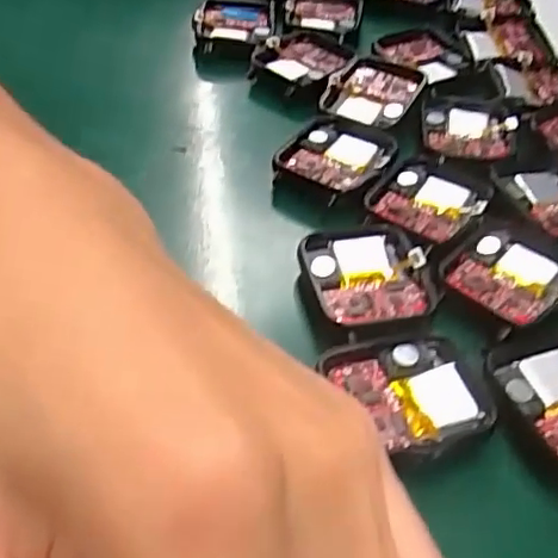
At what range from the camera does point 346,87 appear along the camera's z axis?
30.3cm

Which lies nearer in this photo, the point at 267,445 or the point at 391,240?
the point at 267,445

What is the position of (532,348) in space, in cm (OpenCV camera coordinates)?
(7.3, 2.0, 20.3)

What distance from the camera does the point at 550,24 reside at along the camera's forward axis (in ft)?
1.236

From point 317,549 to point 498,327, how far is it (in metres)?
0.126

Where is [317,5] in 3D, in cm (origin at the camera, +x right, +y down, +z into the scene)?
(2.0, -13.9, 35.9)

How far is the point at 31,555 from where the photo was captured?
0.115 meters

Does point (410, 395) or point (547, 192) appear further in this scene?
point (547, 192)

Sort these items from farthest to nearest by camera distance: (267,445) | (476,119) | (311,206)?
1. (476,119)
2. (311,206)
3. (267,445)

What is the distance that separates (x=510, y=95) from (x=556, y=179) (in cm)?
5.7

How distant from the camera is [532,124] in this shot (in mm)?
282

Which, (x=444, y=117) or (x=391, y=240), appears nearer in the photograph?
(x=391, y=240)

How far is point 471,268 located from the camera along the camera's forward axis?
0.228 metres

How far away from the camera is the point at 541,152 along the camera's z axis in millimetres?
271

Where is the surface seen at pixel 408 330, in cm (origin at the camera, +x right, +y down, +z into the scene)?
(3.7, 1.5, 20.4)

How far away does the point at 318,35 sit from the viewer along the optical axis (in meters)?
0.336

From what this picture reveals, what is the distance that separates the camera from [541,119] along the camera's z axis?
0.935ft

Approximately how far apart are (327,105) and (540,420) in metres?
0.161

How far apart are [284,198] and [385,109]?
6.7 cm

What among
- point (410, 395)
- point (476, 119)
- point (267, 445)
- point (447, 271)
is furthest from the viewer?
point (476, 119)

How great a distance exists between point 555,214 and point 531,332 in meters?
0.062

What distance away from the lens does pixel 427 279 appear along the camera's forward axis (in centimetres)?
22.0
